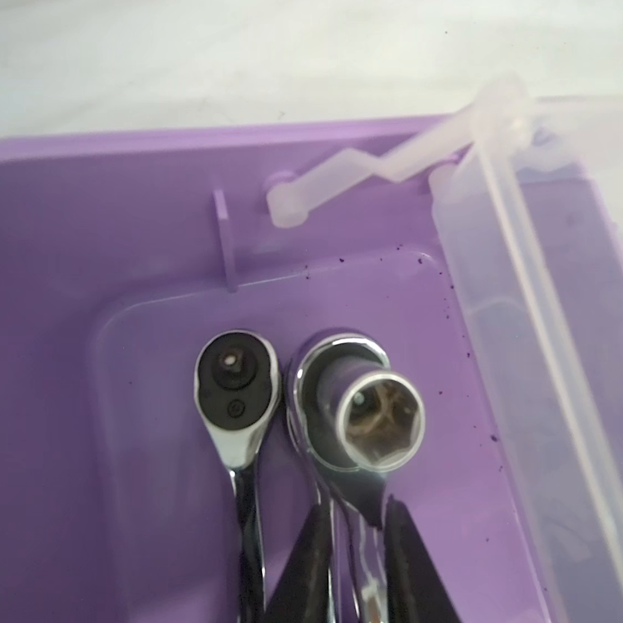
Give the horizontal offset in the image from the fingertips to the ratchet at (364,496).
Right 0.002 meters.
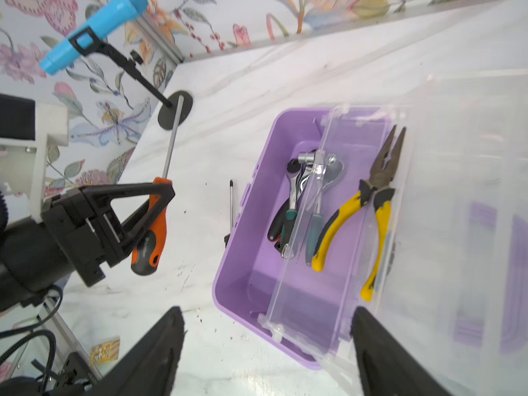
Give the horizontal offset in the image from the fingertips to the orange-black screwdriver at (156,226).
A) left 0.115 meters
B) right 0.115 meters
A
